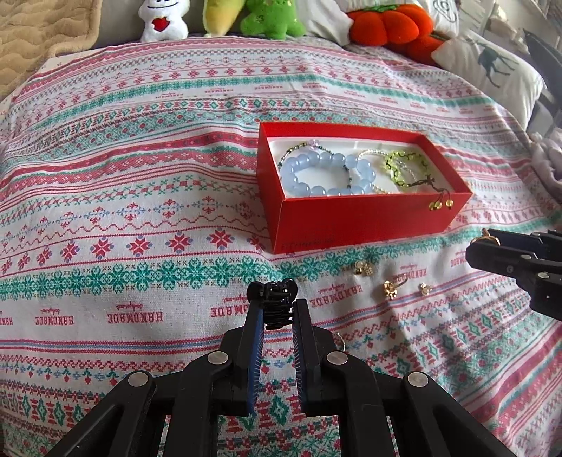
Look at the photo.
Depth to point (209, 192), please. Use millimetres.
about 197 mm

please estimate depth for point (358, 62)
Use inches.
about 16.1 in

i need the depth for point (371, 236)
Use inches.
about 7.9 in

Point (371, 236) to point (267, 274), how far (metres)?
about 0.090 m

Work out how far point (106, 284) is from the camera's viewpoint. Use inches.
about 5.5 in

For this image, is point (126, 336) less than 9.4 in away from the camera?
yes

